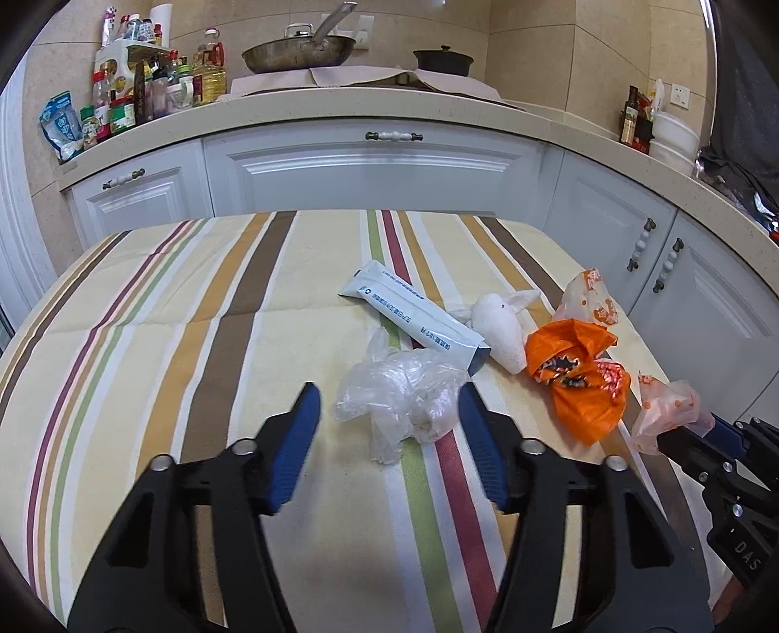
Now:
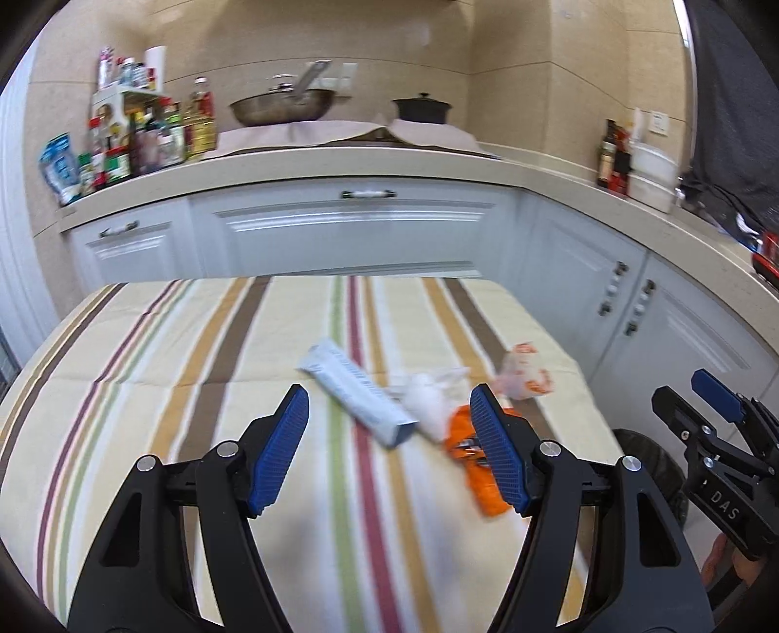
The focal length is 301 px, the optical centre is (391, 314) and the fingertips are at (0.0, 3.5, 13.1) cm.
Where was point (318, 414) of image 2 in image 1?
[367, 346]
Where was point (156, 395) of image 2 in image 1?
[165, 334]
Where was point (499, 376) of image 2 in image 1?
[559, 308]
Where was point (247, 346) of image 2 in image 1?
[275, 275]
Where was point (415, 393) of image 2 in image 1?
[485, 315]
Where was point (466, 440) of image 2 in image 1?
[550, 365]
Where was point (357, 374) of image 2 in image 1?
[416, 295]
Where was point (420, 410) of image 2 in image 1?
[494, 335]
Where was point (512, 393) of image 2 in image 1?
[580, 321]
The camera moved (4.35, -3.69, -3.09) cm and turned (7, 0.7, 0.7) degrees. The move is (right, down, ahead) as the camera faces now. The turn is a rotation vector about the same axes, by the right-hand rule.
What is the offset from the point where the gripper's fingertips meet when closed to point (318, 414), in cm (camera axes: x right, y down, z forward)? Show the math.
Same point in image 1: (367, 346)
Lens distortion: too large to triangulate
Estimated depth ≈ 23.2 cm
Right of the camera ≈ -5.9 cm
Down from the camera ≈ 8.2 cm
Offset = (right, down, depth) − fingertips = (-5.9, 8.2, 23.2) − (0.0, 3.5, 13.1) = (-5.9, 4.7, 10.1) cm
Would closing now pinch that exact spot? no
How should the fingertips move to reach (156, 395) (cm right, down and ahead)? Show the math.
Same point in image 1: (165, 334)
Lens distortion: too large to triangulate
Estimated depth ≈ 21.8 cm
Right of the camera ≈ -22.8 cm
Down from the camera ≈ 7.8 cm
Offset = (right, down, depth) − fingertips = (-22.8, 7.8, 21.8) − (0.0, 3.5, 13.1) = (-22.8, 4.3, 8.7) cm
Would closing now pinch that exact spot? no
